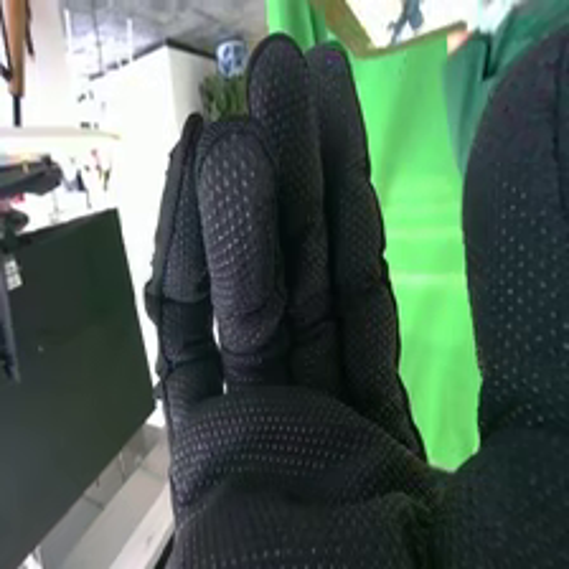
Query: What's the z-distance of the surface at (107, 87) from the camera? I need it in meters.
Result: Roughly 2.345 m from the viewpoint.
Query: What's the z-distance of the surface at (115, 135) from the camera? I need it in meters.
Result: Roughly 0.595 m from the viewpoint.
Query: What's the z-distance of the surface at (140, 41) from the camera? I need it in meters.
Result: Roughly 2.029 m from the viewpoint.
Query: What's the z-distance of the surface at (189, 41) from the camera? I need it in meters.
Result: Roughly 2.162 m from the viewpoint.
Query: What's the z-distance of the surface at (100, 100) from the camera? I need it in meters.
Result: Roughly 2.387 m from the viewpoint.
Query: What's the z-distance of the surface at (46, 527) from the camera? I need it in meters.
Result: Roughly 0.545 m from the viewpoint.
